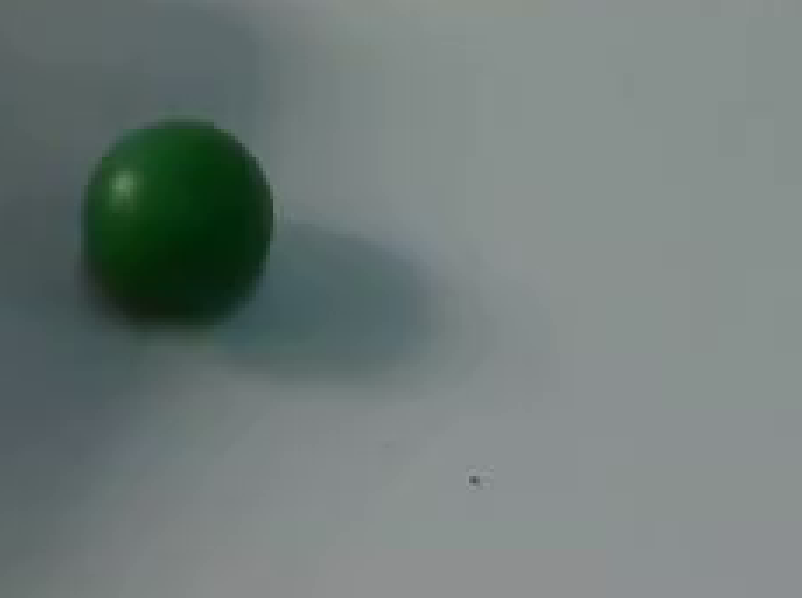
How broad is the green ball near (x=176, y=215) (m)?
It's about 0.042 meters across.

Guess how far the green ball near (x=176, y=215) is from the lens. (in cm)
Its depth is about 47.1 centimeters.

